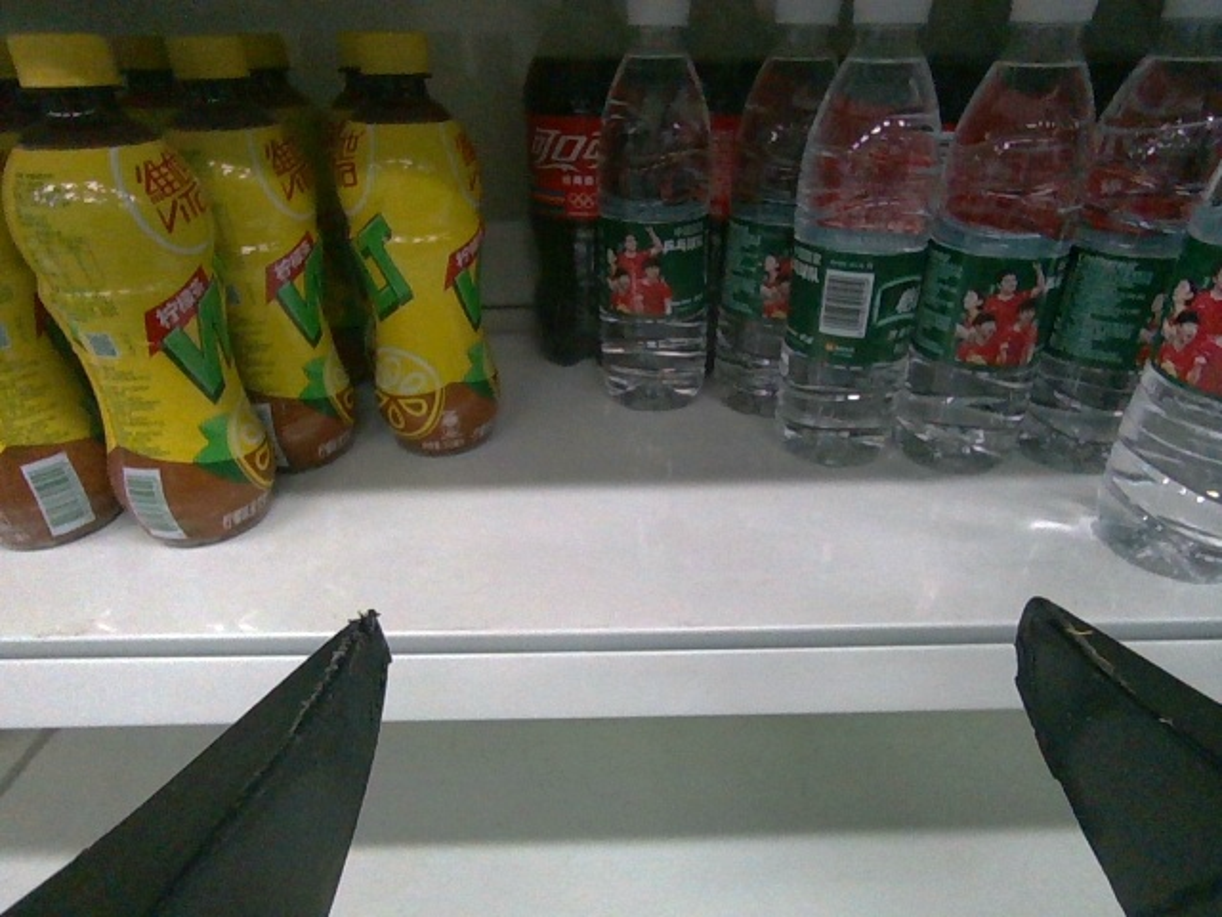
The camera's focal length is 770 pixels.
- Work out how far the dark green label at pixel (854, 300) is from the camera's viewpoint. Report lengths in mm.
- 358 mm
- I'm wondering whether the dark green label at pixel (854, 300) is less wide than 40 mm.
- Nope
